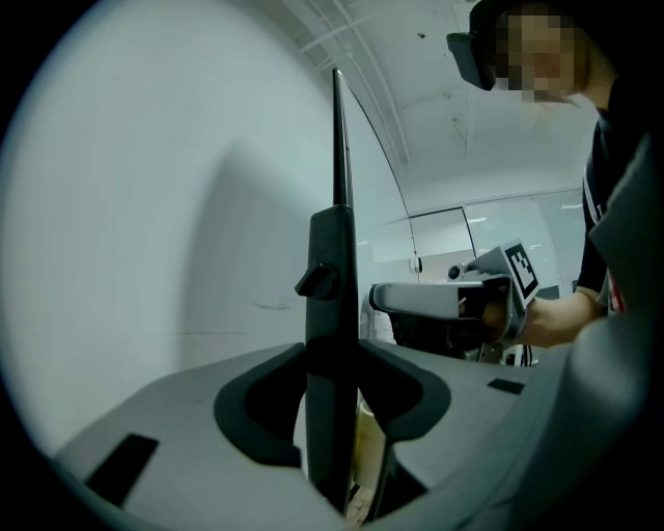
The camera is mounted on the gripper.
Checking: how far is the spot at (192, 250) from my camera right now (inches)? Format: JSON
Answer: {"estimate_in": 9.2}
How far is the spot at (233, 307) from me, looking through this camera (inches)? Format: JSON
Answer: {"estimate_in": 11.4}
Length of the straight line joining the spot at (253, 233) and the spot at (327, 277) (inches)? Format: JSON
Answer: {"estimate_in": 12.7}
